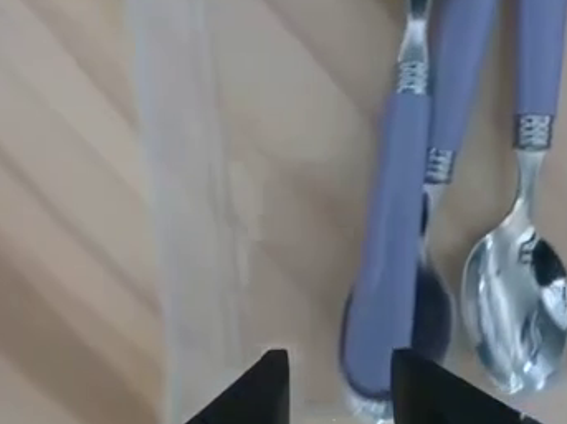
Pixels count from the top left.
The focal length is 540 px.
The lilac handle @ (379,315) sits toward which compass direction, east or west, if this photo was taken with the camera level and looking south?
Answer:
west
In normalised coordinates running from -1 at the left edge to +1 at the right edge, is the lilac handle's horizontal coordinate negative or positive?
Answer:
positive
